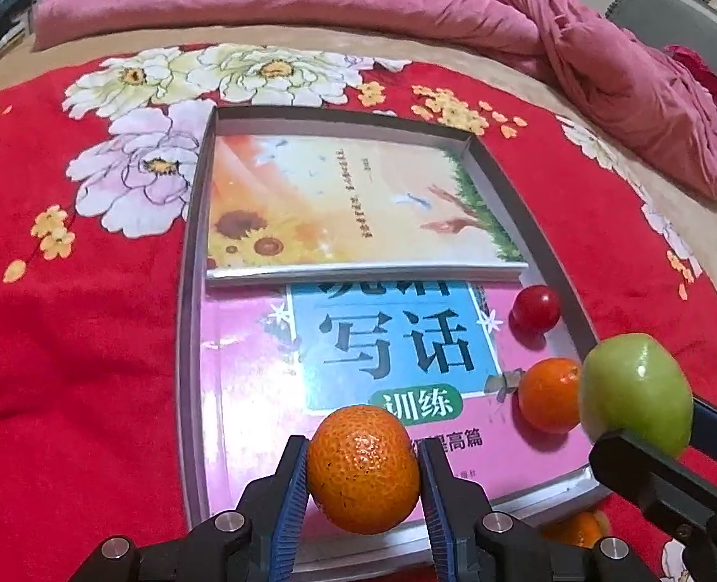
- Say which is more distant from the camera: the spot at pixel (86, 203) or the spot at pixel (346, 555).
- the spot at pixel (86, 203)
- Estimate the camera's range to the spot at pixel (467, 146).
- 32.7 cm
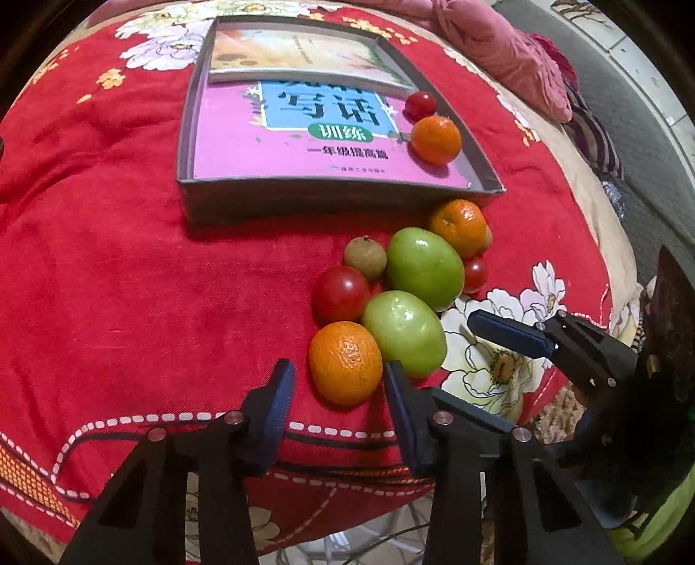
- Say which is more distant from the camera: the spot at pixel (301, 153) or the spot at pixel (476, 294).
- the spot at pixel (476, 294)
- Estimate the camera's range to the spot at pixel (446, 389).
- 14.9 cm
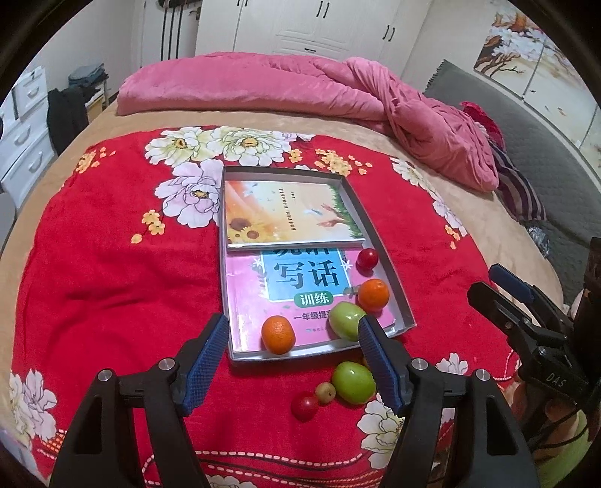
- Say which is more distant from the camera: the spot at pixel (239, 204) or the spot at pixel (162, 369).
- the spot at pixel (239, 204)
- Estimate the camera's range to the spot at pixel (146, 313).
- 22.4 cm
